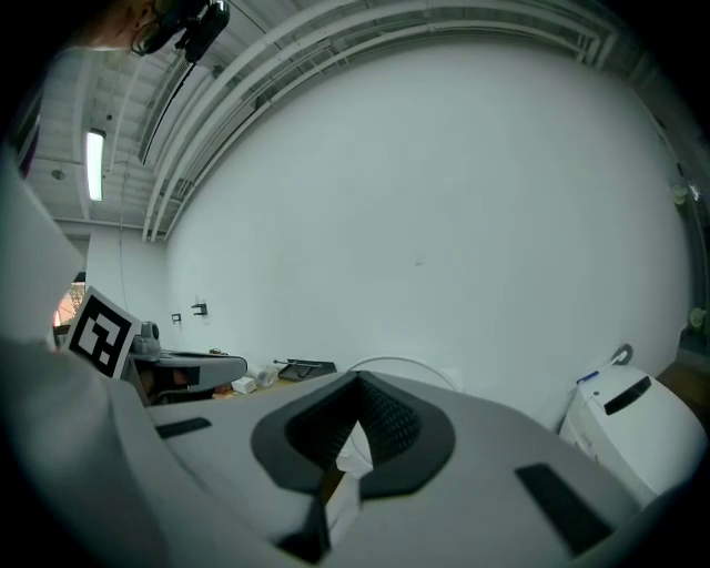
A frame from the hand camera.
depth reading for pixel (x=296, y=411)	5.9 centimeters.
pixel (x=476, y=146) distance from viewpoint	44.3 centimeters.
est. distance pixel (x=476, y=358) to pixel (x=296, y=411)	62.8 centimeters.
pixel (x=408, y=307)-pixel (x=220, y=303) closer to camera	Pixel (x=408, y=307).
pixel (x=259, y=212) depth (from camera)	87.3 centimeters.
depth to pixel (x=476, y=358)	47.3 centimeters.
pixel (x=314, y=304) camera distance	71.3 centimeters.
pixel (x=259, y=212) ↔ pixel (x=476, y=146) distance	112.7 centimeters.
